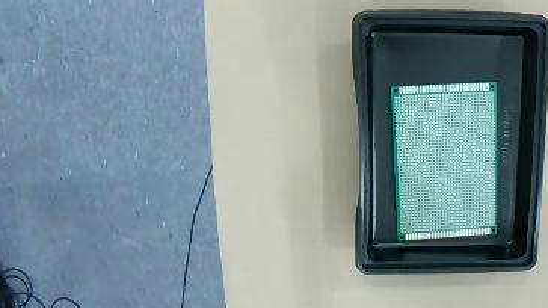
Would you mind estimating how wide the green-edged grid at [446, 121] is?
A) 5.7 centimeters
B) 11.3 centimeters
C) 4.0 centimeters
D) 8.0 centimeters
D
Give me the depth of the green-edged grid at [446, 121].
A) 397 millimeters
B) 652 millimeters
A
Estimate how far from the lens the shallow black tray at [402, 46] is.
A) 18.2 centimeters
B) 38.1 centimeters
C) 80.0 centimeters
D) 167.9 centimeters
B
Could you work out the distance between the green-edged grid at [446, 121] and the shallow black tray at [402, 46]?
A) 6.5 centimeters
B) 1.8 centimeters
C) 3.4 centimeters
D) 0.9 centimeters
A
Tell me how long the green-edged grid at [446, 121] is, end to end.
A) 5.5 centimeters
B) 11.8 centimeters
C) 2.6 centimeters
B
